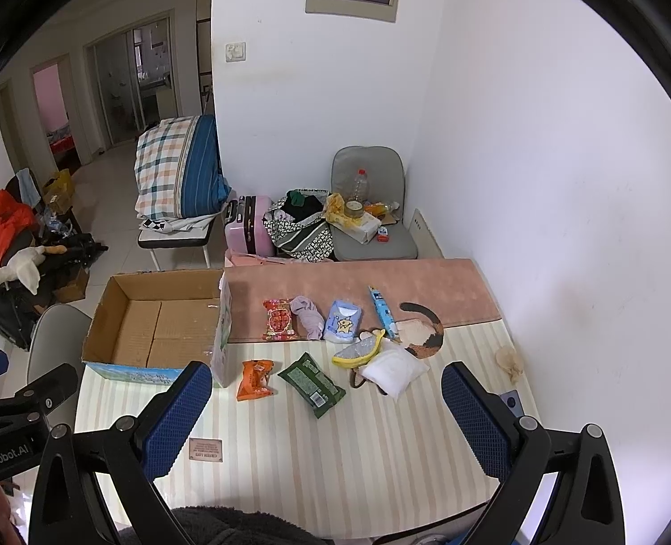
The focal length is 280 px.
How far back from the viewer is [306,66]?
0.902 metres

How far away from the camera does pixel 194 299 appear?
59.6 centimetres

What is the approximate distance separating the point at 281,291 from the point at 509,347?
23.94 inches

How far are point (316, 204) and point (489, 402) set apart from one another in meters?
1.341

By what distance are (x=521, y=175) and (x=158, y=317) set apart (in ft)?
3.231

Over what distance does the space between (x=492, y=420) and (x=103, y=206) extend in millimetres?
3190

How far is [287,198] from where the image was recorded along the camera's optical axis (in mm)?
1348

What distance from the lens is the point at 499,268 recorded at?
2.298 feet

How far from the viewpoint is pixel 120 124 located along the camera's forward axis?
291.4cm

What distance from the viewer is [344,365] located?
0.537m

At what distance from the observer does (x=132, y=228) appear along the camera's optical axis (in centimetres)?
182.0

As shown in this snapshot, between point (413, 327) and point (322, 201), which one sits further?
point (322, 201)

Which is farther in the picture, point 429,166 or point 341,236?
point 341,236

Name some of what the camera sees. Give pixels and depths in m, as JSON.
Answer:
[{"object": "green packet", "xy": [313, 383], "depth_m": 0.514}, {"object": "orange packet", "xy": [255, 379], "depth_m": 0.494}]

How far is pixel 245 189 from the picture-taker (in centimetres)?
133.1

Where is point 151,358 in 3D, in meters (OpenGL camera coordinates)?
(-0.414, -0.190, -0.499)

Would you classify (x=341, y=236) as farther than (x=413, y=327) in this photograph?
Yes

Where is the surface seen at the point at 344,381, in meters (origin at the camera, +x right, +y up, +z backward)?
(0.019, -0.221, -0.530)
